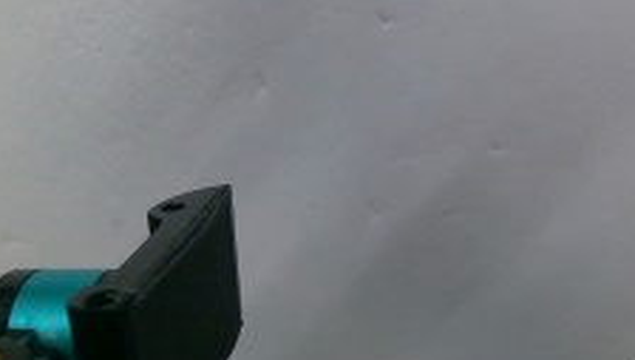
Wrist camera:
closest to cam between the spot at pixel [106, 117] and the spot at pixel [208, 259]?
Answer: the spot at pixel [208, 259]
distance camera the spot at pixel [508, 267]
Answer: 0.158 m
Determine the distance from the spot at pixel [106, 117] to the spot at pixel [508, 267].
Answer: 0.114 m
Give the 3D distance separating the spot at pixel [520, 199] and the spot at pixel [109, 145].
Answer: 0.110 m
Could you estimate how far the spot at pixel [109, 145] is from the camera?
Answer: 0.171 m
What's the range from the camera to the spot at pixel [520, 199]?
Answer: 0.155 m
